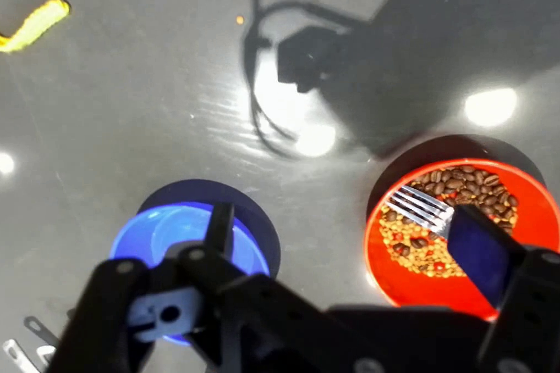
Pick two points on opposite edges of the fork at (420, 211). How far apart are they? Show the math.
Real size ≈ 2.5 cm
Opposite edges: (415, 222), (428, 195)
Size in pixels = √((428 − 415)² + (222 − 195)²) = 30 px
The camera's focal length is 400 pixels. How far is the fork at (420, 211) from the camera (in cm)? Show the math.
Depth = focal length × real size / size in pixels = 400 × 2.5 / 30 = 33.3 cm
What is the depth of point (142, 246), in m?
0.374
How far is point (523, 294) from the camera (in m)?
0.092
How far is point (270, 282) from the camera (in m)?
0.096
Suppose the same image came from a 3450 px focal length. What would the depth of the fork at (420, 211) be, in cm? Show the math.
Depth = focal length × real size / size in pixels = 3450 × 2.5 / 30 = 287.5 cm
